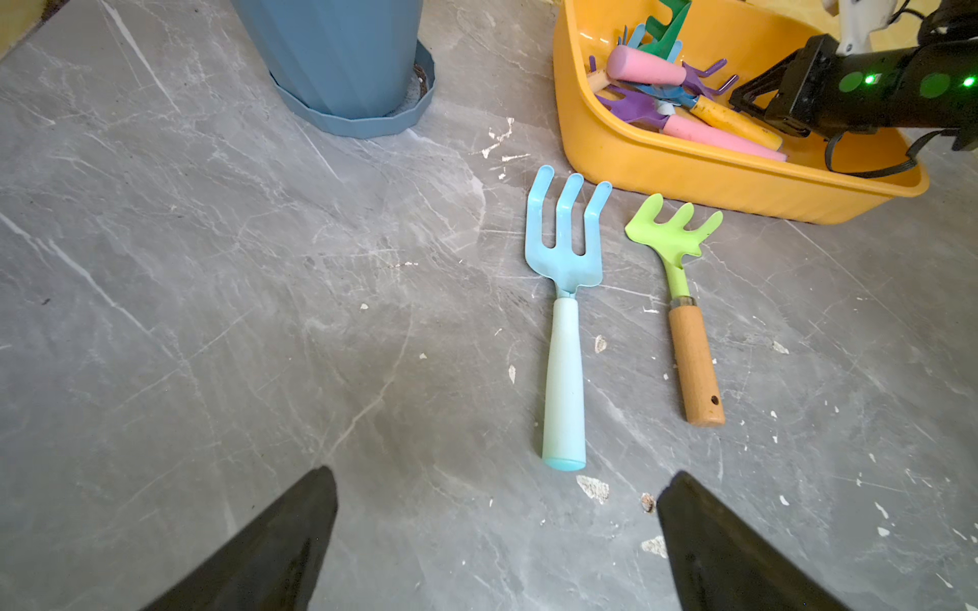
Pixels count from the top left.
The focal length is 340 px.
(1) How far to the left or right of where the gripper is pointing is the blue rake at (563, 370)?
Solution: right: 1.8 in
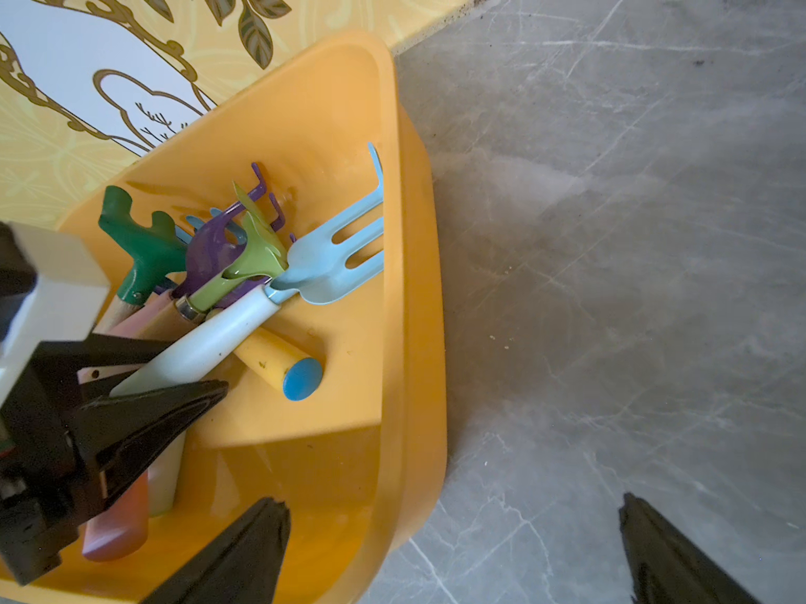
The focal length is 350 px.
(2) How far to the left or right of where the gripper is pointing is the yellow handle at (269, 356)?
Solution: left: 4.0 in
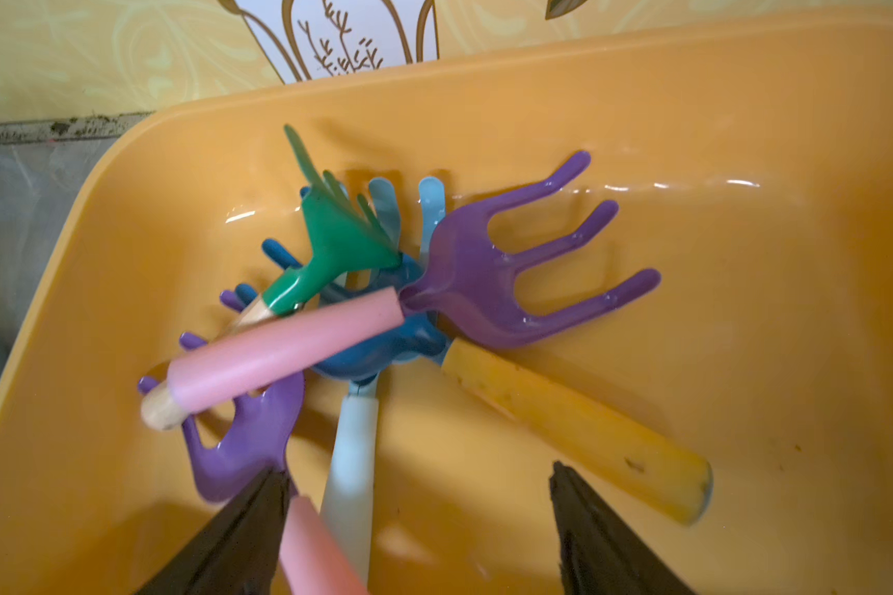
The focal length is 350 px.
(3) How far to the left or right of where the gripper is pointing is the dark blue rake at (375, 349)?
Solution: left: 0.6 in
